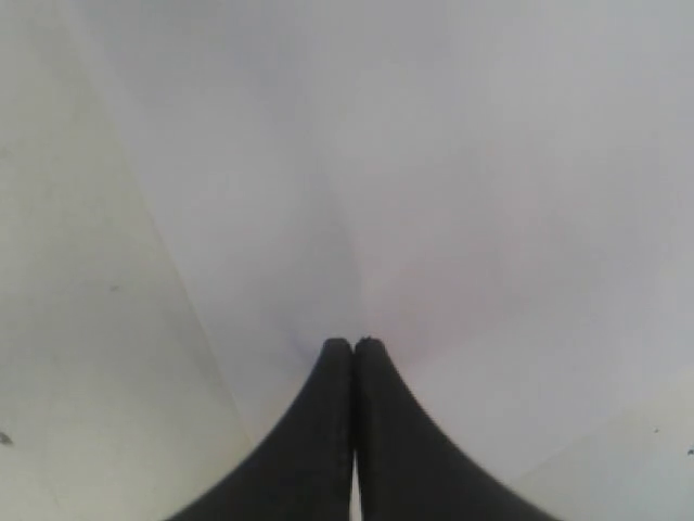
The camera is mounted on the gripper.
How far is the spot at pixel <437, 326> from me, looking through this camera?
The distance from the camera to the spot at pixel <437, 326> comes out to 13.6 cm.

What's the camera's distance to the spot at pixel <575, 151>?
Along the camera's viewing axis, the spot at pixel <575, 151> is 14.2 cm out.

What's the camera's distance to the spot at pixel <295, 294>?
The distance between the lens and the spot at pixel <295, 294> is 12.1 cm.

